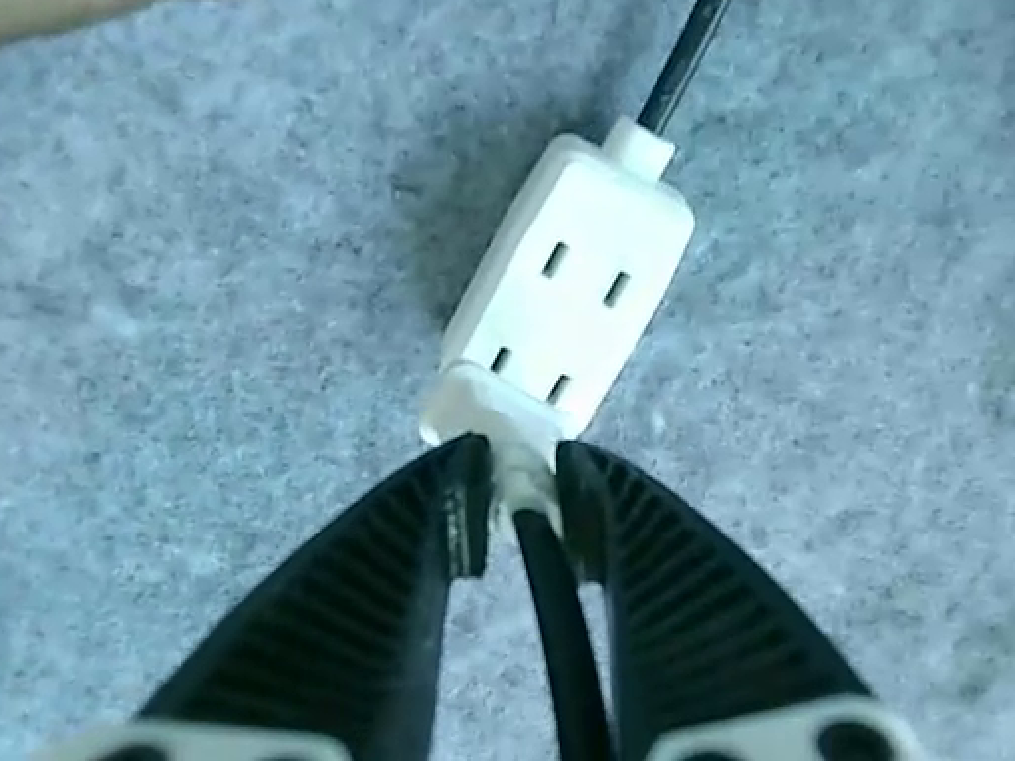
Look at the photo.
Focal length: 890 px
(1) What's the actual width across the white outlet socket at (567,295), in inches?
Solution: Approximately 1.2 inches.
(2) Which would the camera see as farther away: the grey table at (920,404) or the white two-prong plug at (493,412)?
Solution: The grey table.
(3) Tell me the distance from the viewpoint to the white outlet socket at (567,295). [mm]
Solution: Approximately 147 millimetres.
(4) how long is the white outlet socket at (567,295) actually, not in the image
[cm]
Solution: Approximately 4.8 centimetres.
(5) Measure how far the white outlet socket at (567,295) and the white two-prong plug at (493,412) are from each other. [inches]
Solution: Approximately 0.9 inches.
